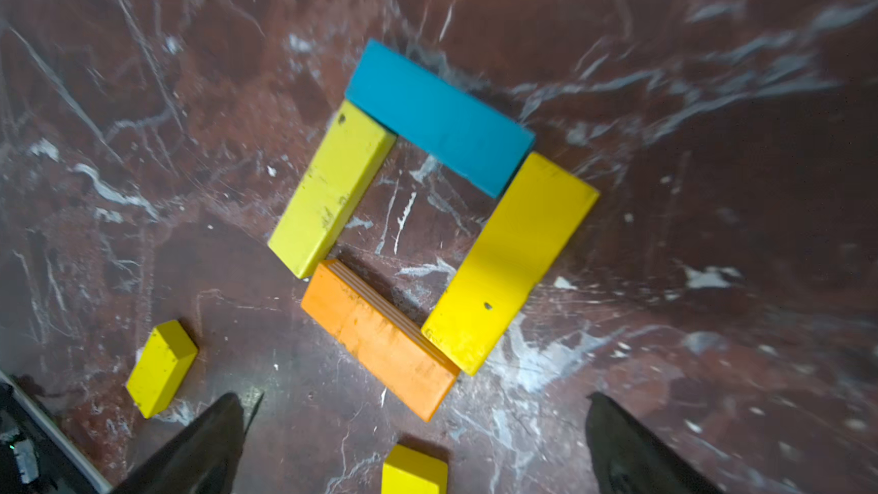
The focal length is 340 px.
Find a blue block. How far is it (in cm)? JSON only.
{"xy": [471, 138], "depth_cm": 14.8}
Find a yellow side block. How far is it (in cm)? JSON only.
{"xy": [546, 203], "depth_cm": 13.8}
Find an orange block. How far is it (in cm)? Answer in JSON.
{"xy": [374, 330], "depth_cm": 17.1}
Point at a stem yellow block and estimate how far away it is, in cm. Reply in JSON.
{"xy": [167, 357], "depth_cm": 23.2}
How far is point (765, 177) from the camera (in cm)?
12.3
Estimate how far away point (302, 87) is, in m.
0.199
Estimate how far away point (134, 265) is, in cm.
26.8
